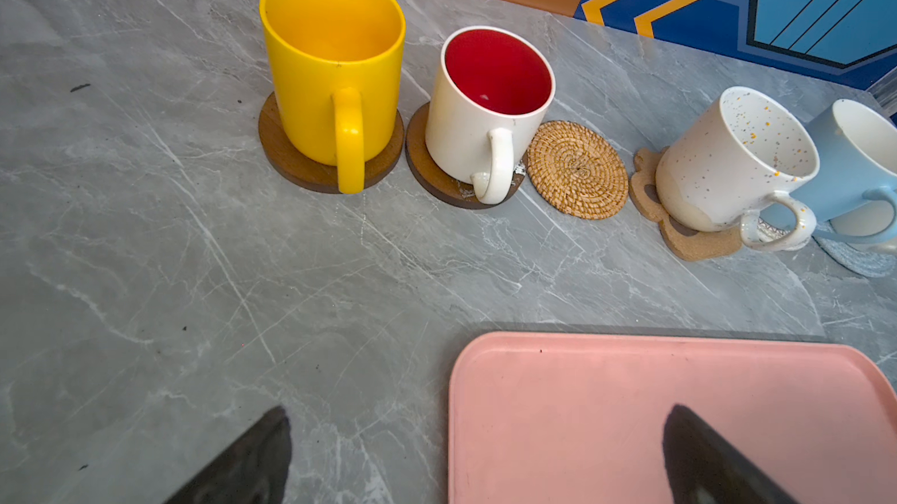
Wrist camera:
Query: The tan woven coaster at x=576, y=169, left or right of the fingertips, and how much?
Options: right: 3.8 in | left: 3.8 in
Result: right: 3.8 in
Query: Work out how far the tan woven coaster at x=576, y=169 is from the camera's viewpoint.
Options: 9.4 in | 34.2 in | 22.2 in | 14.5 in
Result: 14.5 in
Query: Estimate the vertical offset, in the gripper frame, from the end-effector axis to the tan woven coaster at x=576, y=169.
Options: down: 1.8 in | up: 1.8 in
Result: down: 1.8 in
